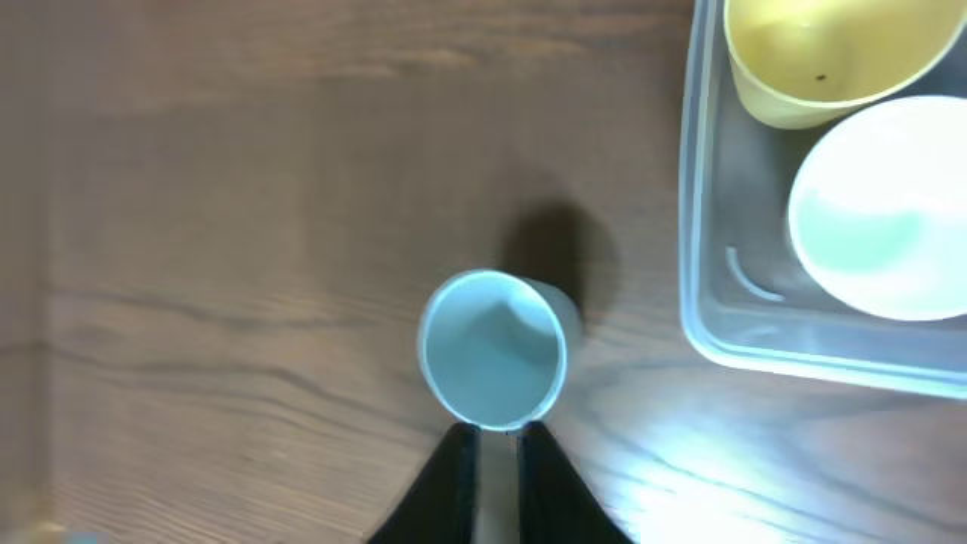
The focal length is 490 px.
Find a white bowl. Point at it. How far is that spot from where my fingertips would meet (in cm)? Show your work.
Where the fingertips would meet: pixel (482, 446), depth ~ 9.5 cm
White bowl: pixel (886, 204), depth ~ 17.8 cm
Ahead = object depth - fingertip depth = 17.8 - 9.5 = 8.3 cm
Right of the fingertips ~ 14.7 cm
Down from the fingertips ~ -5.9 cm
Straight-line distance = sqrt(ahead**2 + right**2 + down**2) = sqrt(8.3**2 + 14.7**2 + (-5.9)**2) = 17.9 cm
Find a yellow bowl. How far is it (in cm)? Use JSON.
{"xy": [824, 61], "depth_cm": 24.5}
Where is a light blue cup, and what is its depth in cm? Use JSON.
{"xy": [494, 351], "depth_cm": 30.5}
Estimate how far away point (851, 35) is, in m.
0.229
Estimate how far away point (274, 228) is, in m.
0.404
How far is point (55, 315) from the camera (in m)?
0.535
